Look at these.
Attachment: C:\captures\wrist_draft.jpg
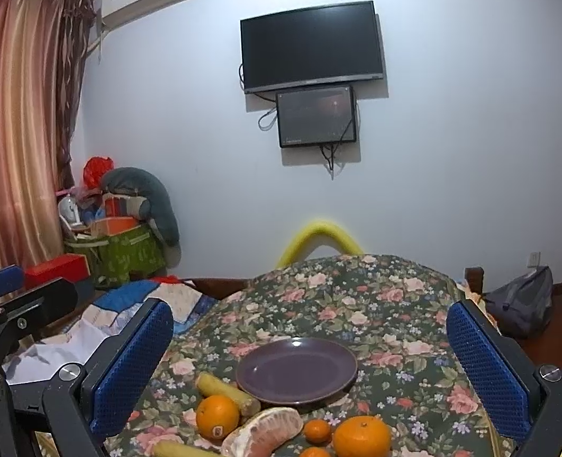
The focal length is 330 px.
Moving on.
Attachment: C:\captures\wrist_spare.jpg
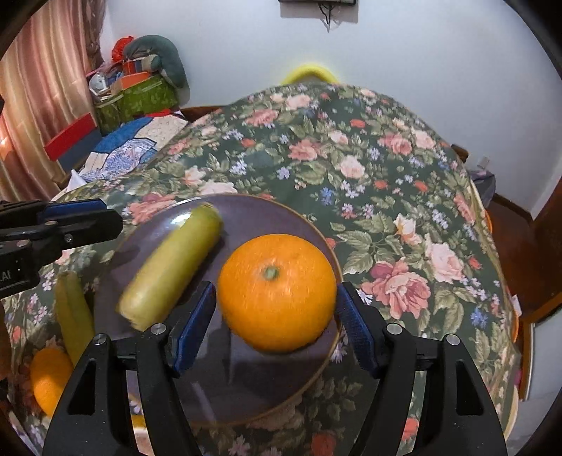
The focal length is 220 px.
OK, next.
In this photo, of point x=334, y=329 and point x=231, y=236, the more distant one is point x=231, y=236.
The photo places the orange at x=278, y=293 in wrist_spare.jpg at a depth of 94 mm.
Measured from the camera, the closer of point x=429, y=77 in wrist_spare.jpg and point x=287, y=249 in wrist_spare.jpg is point x=287, y=249 in wrist_spare.jpg.
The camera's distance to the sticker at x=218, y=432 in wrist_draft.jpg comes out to 347 mm.
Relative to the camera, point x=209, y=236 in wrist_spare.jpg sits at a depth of 157 mm.
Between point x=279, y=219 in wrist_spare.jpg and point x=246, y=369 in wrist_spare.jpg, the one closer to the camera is point x=246, y=369 in wrist_spare.jpg.
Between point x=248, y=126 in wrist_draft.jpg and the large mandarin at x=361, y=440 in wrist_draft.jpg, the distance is 1653 mm.
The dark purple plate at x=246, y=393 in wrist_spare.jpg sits 99 mm from the camera.
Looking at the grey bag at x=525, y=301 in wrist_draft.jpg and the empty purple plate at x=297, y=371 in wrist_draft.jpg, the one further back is the grey bag.
